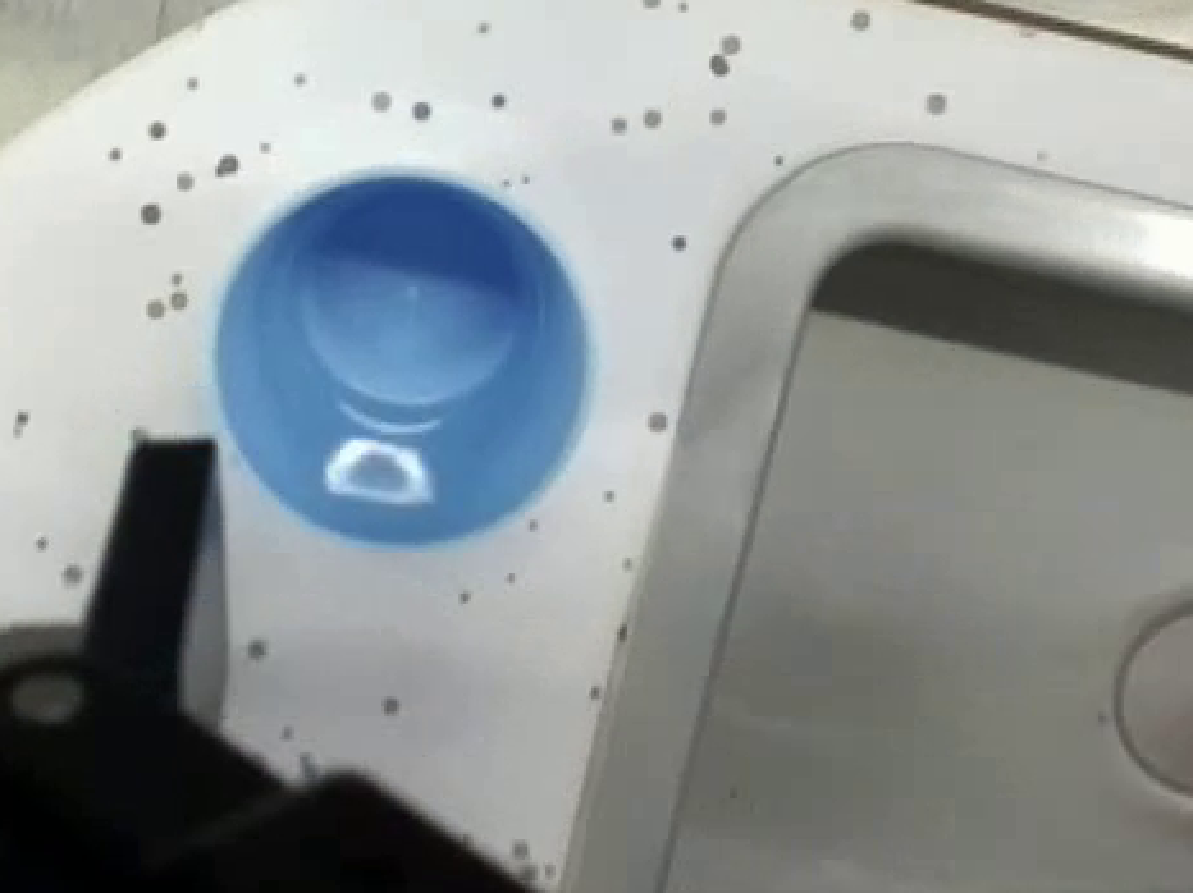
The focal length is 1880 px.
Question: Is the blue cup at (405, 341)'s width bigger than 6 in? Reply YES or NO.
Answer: NO

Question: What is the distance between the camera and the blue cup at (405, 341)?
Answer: 30.9 cm, roughly.

